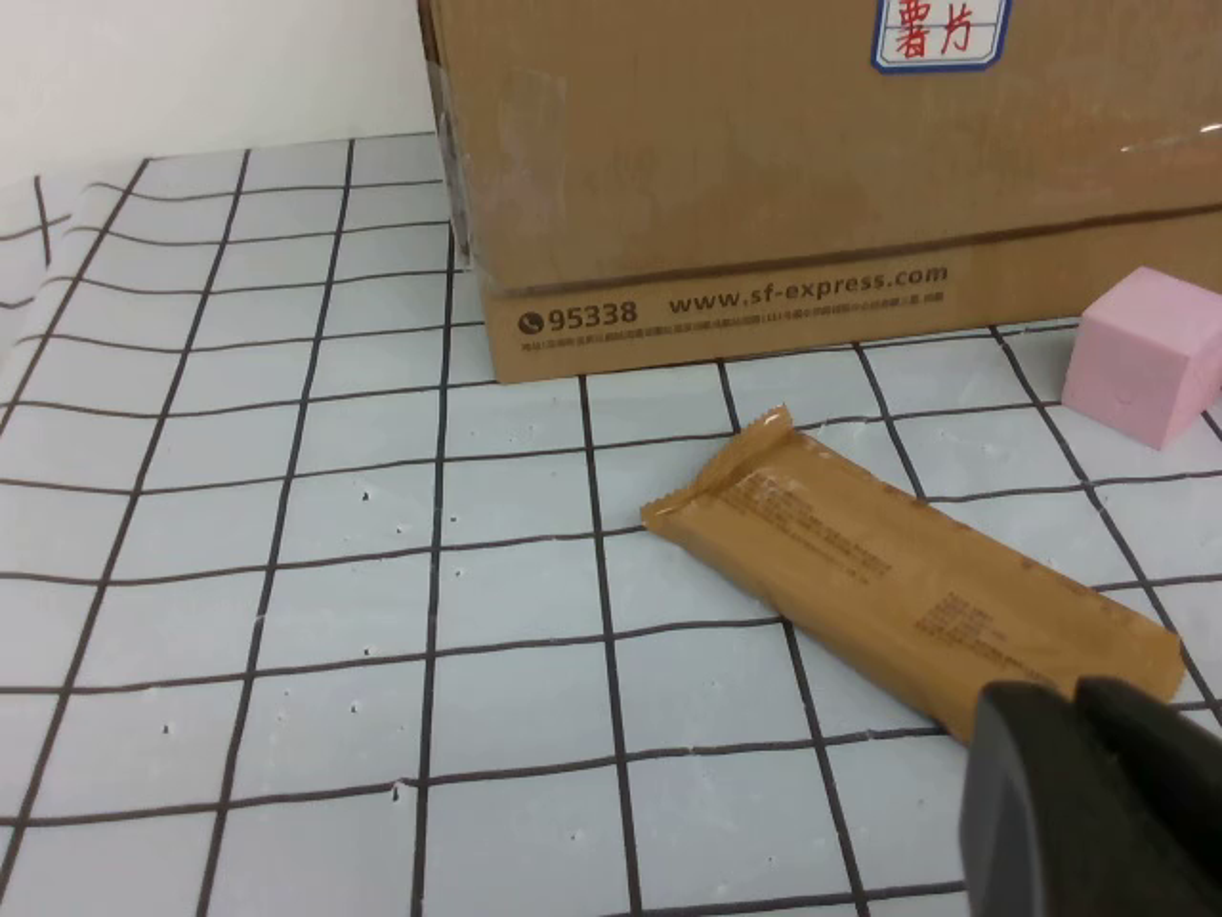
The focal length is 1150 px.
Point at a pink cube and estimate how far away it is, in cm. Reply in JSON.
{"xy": [1146, 354], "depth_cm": 34.7}
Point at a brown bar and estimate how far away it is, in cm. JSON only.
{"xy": [898, 574], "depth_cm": 30.4}
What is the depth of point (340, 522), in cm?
35.9
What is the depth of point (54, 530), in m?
0.36
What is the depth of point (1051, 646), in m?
0.28
